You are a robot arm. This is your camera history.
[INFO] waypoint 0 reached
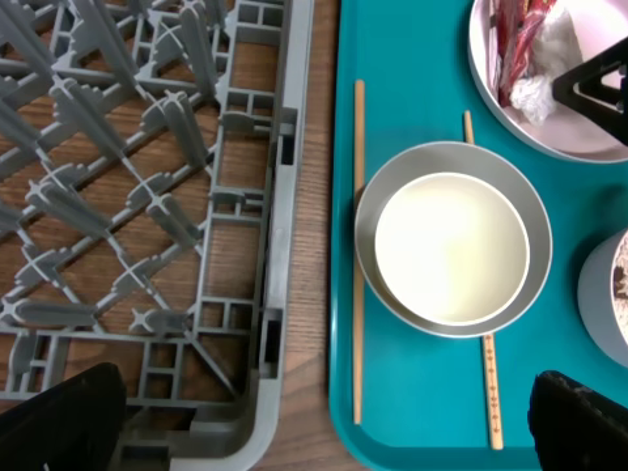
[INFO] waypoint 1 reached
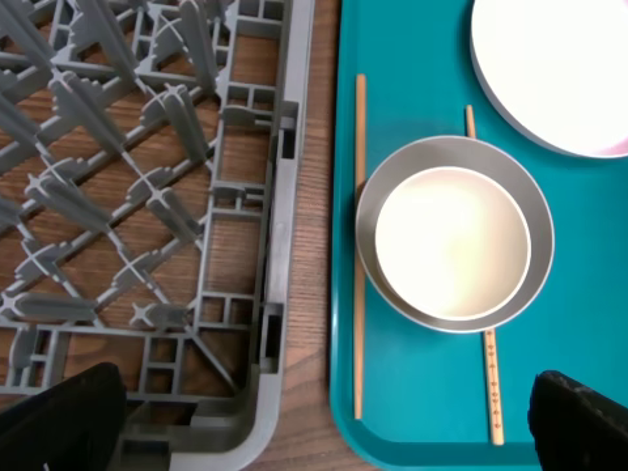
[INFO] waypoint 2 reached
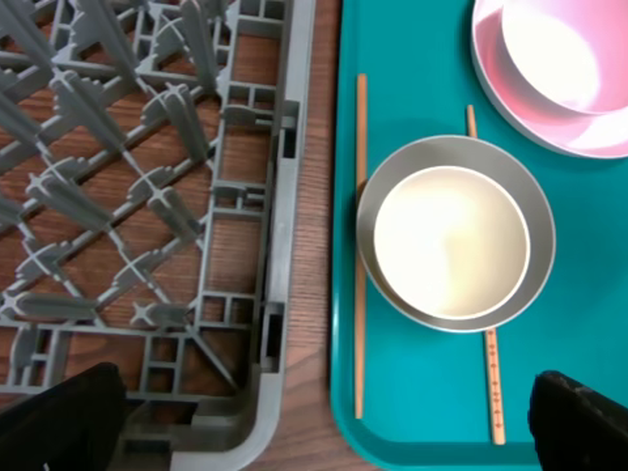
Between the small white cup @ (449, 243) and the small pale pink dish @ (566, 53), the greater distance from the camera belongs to the small pale pink dish.
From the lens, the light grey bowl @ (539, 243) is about 249 mm away.
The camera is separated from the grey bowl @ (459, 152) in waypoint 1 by 258 mm.
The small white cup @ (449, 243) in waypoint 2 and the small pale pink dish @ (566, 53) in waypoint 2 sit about 243 mm from each other.
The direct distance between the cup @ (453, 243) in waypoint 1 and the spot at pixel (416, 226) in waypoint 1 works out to 21 mm.
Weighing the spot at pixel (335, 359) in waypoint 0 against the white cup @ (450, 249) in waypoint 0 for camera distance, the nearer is the white cup @ (450, 249) in waypoint 0.
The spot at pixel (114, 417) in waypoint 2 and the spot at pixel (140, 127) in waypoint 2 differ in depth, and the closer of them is the spot at pixel (114, 417) in waypoint 2.
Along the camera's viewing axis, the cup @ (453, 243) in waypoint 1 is 213 mm out.
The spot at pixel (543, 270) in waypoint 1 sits 242 mm from the camera.
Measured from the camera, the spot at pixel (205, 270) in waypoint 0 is 271 mm away.
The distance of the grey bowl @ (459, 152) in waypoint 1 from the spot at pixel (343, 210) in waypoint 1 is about 83 mm.
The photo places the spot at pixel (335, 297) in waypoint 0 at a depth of 277 mm.
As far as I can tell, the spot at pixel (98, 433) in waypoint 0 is 87 mm from the camera.
